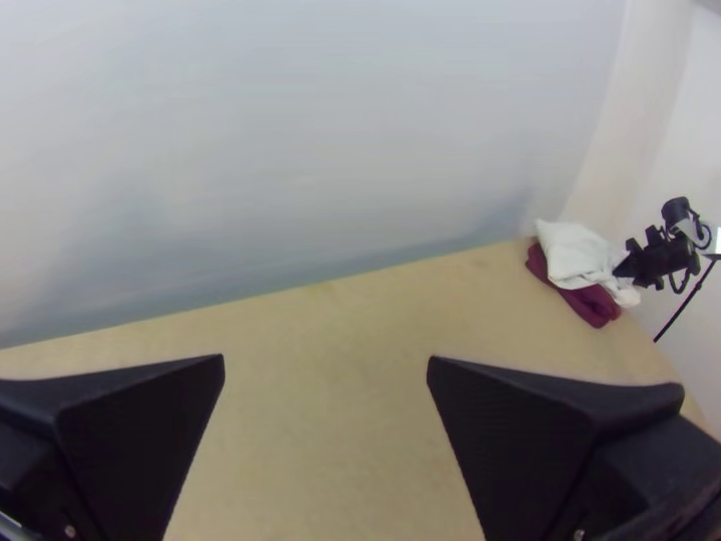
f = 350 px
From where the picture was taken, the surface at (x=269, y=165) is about 0.489 meters away.
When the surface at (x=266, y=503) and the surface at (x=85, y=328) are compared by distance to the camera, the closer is the surface at (x=266, y=503).
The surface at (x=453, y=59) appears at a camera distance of 0.503 meters.
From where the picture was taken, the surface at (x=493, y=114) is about 0.623 meters away.
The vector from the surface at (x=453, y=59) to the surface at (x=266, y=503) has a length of 0.680 meters.
